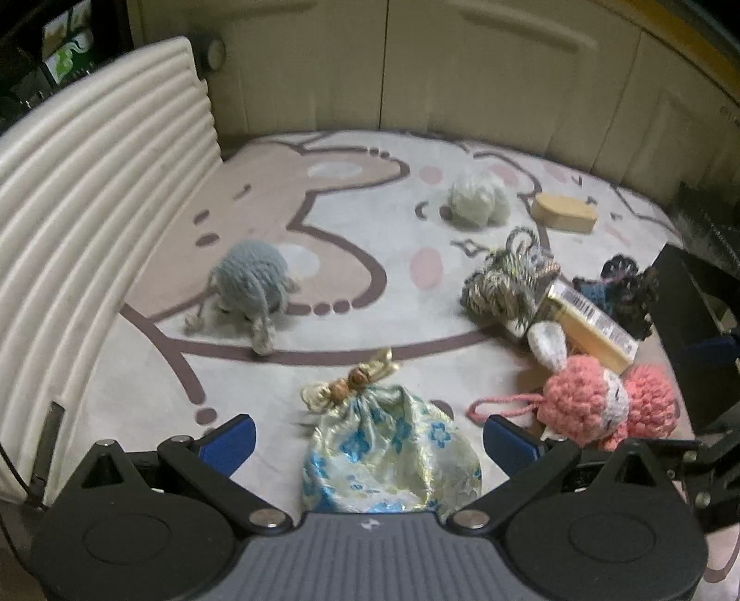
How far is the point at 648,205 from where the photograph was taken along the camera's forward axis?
412 mm

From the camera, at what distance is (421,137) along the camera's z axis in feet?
1.389

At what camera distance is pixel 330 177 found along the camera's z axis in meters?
0.360

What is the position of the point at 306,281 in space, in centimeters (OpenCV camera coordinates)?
(-4.7, -4.2, 26.5)

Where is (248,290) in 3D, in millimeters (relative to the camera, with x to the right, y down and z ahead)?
(-76, -28, 210)

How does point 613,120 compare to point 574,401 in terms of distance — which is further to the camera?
point 613,120

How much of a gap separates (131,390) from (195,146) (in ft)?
0.998

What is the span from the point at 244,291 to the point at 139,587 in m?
0.194

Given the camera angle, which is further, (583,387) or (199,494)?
(583,387)

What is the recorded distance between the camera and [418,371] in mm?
221

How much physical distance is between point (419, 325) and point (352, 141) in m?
0.308

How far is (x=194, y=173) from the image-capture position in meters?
0.350

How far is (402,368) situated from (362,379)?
0.158 feet

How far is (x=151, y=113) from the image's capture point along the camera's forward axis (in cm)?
23.6

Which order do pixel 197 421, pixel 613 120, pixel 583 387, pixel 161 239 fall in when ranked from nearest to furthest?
pixel 583 387, pixel 197 421, pixel 161 239, pixel 613 120

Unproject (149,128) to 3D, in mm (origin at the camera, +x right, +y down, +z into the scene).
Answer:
(-215, -204, 242)

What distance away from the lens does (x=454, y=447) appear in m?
0.164

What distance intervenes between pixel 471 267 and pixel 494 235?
0.200 ft

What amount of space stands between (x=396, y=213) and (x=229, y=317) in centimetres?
18.6

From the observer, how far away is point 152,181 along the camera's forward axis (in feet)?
0.900

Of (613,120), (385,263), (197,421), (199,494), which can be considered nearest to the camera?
(199,494)

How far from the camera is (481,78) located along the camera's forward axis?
346 millimetres

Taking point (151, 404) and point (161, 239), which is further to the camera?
point (161, 239)
